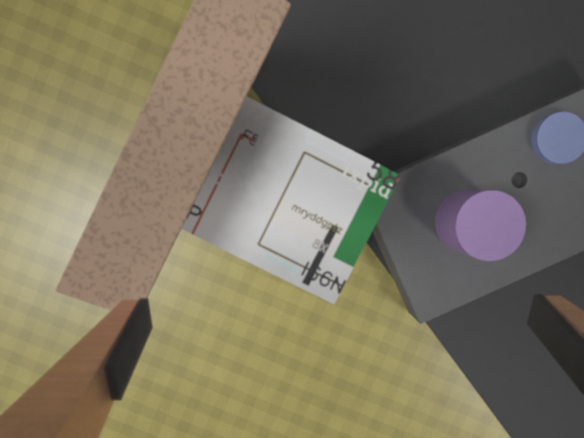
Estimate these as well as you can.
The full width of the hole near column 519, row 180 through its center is 10 mm.
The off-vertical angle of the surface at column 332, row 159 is 90°.
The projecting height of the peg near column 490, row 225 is 32 mm.
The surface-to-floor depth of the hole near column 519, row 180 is 7 mm.
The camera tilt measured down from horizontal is 86°.
